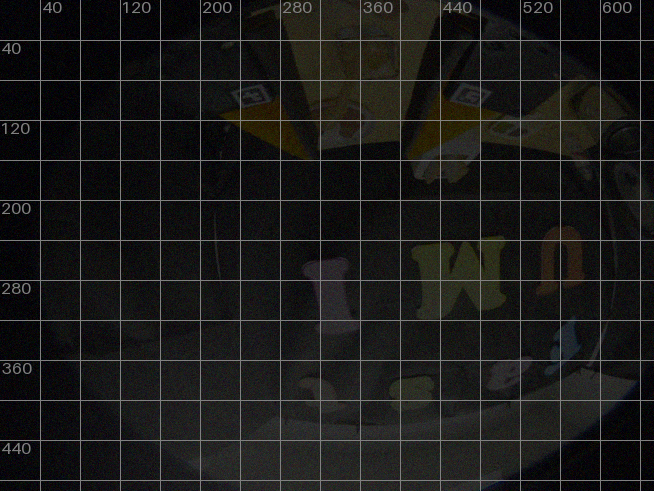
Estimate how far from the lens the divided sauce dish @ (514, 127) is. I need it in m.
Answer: 0.359
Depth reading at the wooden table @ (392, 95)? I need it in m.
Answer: 0.353
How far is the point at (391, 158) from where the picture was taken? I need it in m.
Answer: 0.672
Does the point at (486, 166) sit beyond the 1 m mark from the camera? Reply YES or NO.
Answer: NO
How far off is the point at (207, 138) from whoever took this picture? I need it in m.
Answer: 0.773
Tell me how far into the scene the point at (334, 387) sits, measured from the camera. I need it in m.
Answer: 0.781
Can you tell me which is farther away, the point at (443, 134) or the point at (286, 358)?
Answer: point at (286, 358)
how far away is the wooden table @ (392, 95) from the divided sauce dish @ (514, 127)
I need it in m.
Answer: 0.394
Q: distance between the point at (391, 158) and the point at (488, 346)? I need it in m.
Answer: 0.897
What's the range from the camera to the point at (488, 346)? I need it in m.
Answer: 0.599
